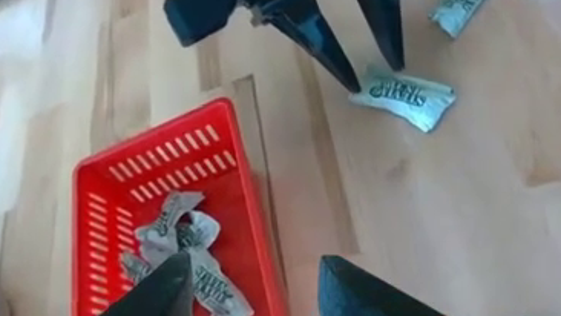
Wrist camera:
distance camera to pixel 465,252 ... 10.2 inches
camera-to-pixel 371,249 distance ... 10.8 inches
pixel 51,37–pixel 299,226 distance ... 13.8 inches
